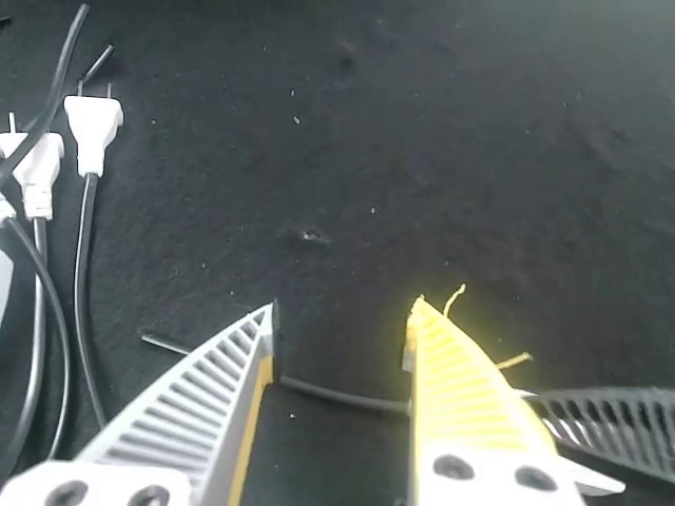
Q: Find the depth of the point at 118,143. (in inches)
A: 9.4
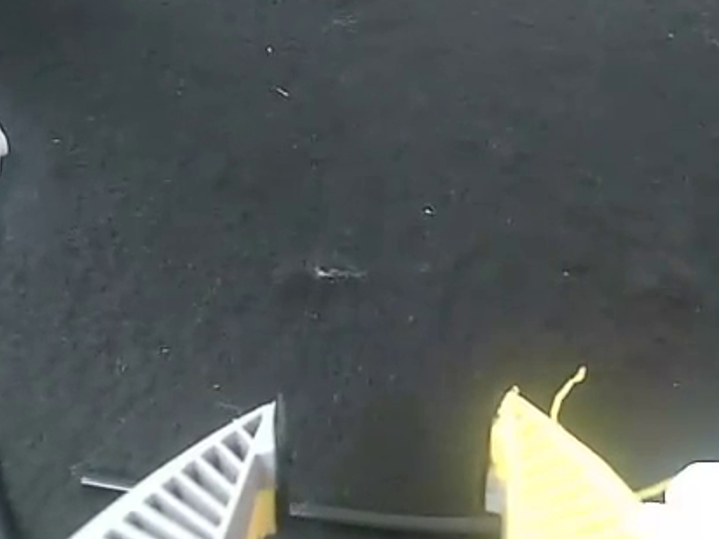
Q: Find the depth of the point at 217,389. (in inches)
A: 8.2
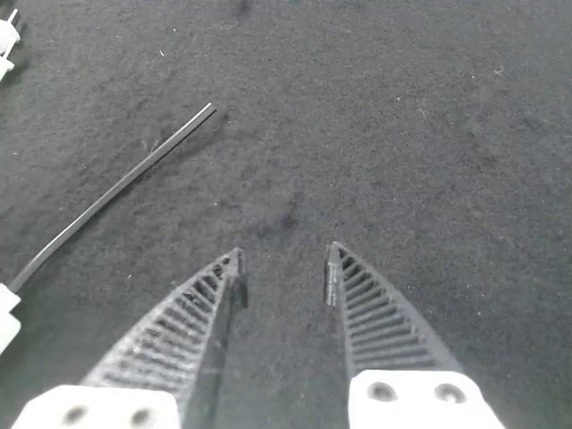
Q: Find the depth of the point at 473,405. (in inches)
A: 2.9
